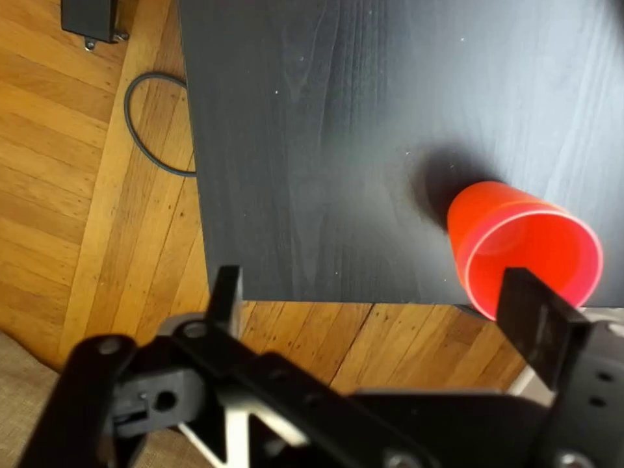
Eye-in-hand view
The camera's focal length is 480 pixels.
Q: Depth estimate for the cup located at (526, 241), please. Report lengths in m. Just the number.
A: 0.371
Q: Who's farther from the camera here, the spot at pixel (381, 88) or the spot at pixel (18, 134)?
A: spot at pixel (18, 134)
Q: Compared with the spot at pixel (77, 435), is the spot at pixel (539, 235) closer to the camera?
A: no
Q: How far is the cup located at (526, 241) from the spot at pixel (77, 435)? Report lengths in m. Just the number.
A: 0.356
Q: For this image, determine the depth of the spot at pixel (39, 52). Report lengths in m. Just the number.
A: 0.789
Q: Work out how far the spot at pixel (61, 125) is from the spot at pixel (39, 52). Report lengths in m. Just the number.
A: 0.124
